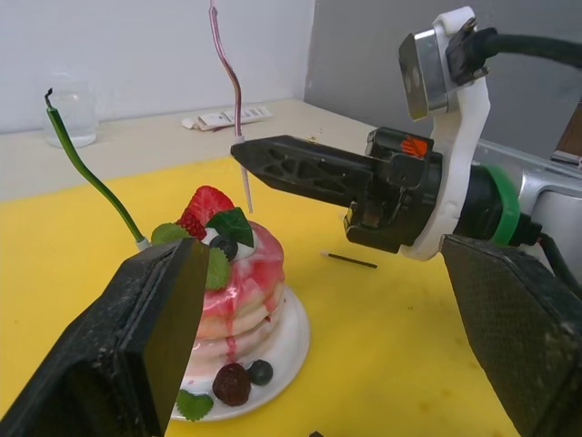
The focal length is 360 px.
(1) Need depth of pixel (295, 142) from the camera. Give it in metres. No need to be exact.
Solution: 0.18 meters from the camera.
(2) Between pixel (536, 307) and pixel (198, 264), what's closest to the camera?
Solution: Pixel (536, 307) is closest.
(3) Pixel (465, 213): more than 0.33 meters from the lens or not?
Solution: No
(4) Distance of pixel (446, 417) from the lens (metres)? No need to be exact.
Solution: It's roughly 0.20 meters from the lens.
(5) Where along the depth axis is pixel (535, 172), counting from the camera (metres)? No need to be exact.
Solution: It's roughly 0.17 meters from the lens.
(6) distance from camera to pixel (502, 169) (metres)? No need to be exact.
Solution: Around 0.17 meters.
